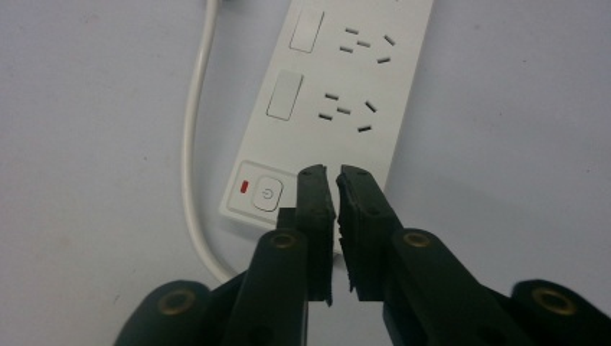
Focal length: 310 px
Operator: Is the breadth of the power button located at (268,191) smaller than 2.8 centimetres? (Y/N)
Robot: Y.
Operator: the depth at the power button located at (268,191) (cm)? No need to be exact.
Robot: Around 17 centimetres.
